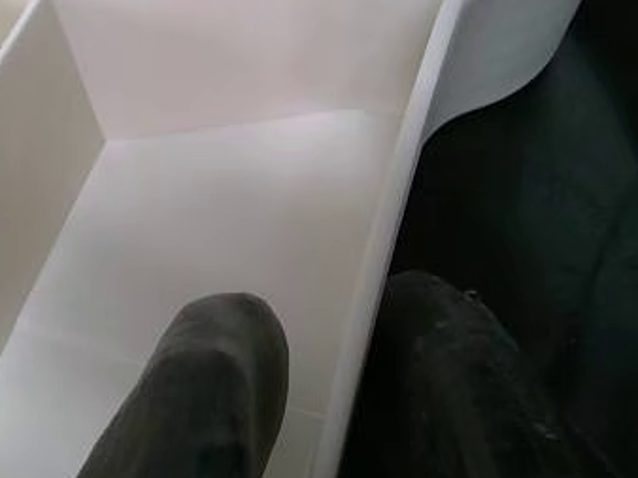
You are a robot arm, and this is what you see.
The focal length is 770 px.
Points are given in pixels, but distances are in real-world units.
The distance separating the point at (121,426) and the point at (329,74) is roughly 86 millimetres.
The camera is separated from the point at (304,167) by 147 millimetres.
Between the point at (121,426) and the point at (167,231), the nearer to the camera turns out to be the point at (121,426).
